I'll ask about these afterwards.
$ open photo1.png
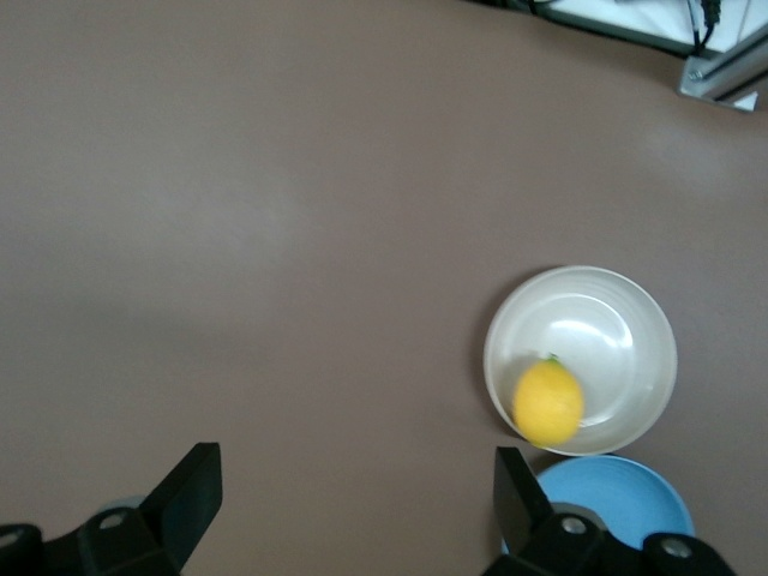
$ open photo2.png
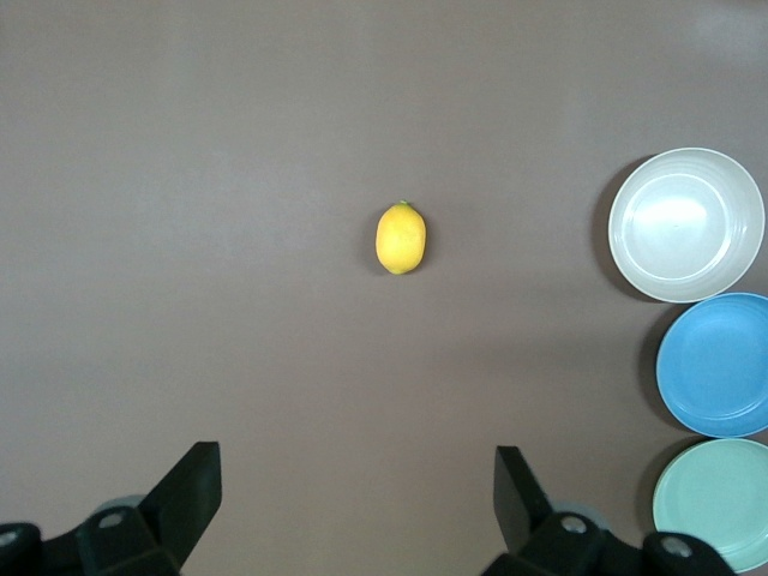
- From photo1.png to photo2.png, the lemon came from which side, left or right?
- right
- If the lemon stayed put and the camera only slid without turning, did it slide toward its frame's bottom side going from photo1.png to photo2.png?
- yes
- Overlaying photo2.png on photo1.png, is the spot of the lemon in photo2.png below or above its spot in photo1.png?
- above
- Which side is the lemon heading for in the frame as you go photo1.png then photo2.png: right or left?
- left
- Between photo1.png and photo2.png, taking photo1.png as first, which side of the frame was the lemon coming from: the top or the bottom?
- the bottom
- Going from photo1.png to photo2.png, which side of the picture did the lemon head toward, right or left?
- left
